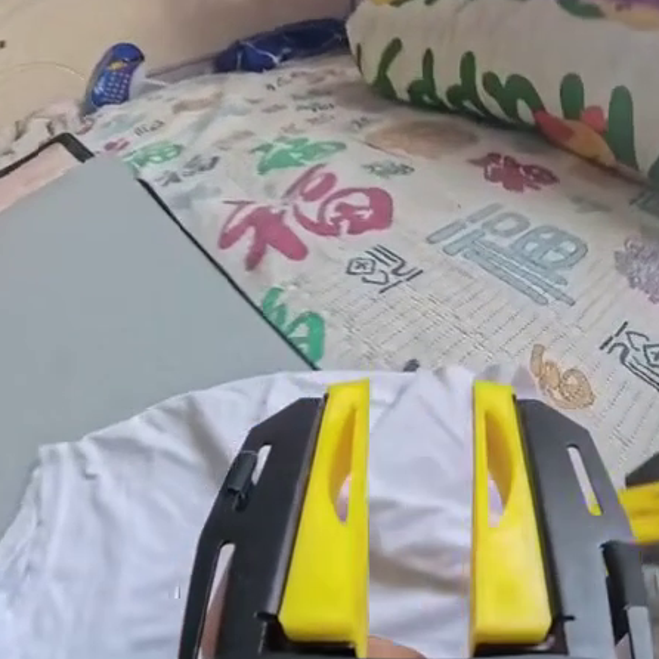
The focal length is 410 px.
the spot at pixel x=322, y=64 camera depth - 144.0 cm.
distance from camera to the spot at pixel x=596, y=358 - 33.5 cm.
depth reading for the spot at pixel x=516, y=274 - 43.4 cm.
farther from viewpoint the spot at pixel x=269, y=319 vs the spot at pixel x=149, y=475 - The spot at pixel x=269, y=319.
